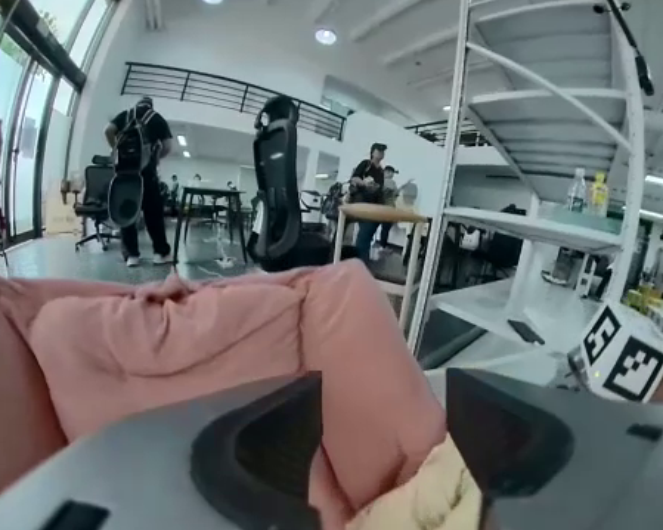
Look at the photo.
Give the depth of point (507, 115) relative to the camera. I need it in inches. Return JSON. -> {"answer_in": 22.9}
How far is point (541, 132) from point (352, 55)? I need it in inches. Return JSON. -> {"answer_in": 282.1}
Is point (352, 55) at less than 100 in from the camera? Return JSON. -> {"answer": false}
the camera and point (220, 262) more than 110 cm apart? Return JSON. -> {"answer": true}
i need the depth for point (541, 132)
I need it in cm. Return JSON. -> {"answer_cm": 57.3}
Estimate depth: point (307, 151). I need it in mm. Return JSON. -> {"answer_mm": 6157}
